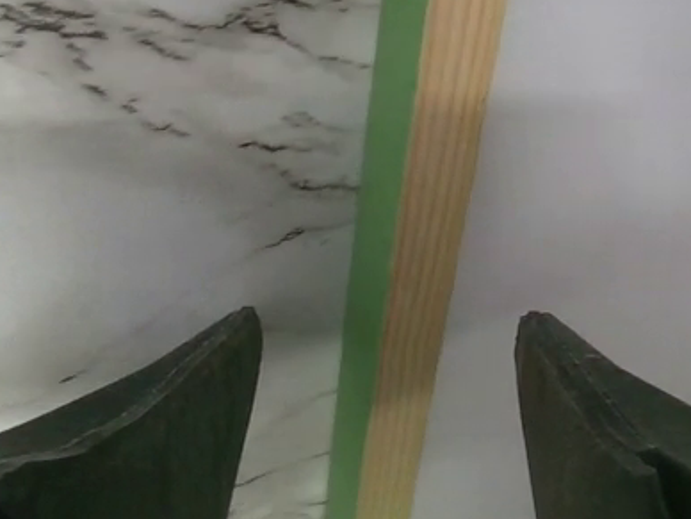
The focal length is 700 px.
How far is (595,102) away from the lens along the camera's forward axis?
15.3cm

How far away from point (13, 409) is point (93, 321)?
0.025 m

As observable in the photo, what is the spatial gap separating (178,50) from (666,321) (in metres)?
0.156

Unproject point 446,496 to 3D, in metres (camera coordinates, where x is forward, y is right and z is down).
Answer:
(0.201, 0.029, 0.068)

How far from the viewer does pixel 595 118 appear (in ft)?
0.509

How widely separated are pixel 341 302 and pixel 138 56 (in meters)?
0.069

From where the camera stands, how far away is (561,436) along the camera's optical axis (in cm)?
10.2

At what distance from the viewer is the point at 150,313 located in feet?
0.481

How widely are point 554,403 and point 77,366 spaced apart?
0.095 metres

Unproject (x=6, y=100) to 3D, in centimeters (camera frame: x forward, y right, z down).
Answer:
(11.9, -5.5, -2.6)

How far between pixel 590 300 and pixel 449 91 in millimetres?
83

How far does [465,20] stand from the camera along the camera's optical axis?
125 millimetres

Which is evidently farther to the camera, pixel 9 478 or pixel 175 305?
pixel 175 305

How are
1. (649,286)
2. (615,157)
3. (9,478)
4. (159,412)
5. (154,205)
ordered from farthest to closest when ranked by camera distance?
(649,286)
(615,157)
(154,205)
(159,412)
(9,478)

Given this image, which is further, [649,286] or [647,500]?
[649,286]

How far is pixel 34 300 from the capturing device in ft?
0.450

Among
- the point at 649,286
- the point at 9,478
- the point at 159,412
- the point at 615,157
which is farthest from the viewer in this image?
the point at 649,286

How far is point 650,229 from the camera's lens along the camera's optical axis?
7.03 inches

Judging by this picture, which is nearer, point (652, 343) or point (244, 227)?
point (244, 227)

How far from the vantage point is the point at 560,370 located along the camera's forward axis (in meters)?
0.105

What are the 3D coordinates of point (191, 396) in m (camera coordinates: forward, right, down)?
(0.106, -0.023, 0.020)

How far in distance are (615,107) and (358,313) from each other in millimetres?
76

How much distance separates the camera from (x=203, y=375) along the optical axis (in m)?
0.112
